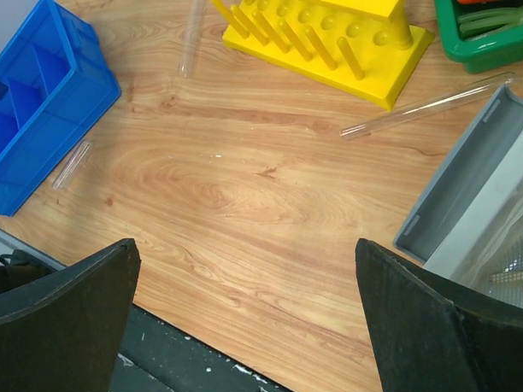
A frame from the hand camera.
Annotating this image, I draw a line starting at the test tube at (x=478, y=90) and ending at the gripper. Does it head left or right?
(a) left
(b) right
(a)
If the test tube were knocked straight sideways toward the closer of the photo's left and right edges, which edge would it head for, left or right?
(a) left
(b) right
(b)
